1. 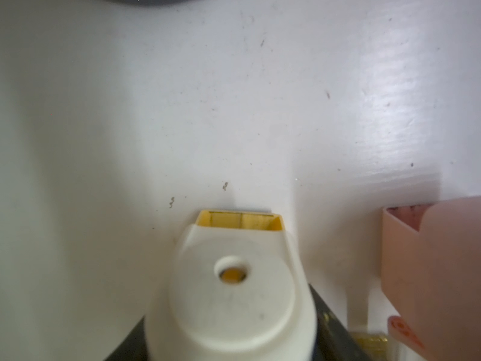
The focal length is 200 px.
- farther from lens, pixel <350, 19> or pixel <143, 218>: pixel <143, 218>
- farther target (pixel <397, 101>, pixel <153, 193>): pixel <153, 193>
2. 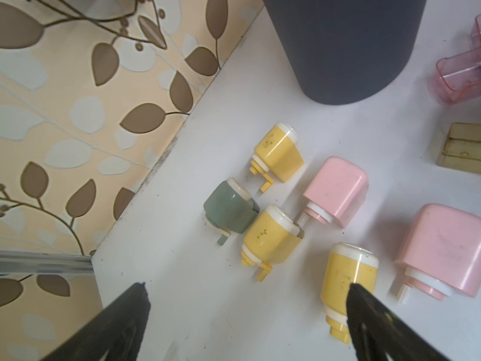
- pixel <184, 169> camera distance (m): 0.52
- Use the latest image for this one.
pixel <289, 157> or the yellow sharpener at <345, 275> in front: yellow sharpener at <345, 275>
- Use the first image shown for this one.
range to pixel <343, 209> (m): 0.12
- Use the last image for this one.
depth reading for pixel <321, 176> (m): 0.25
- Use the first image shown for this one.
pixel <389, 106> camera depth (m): 0.10
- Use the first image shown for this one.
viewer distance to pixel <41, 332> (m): 0.16
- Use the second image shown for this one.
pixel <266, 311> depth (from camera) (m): 0.30
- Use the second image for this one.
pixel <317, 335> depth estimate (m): 0.26
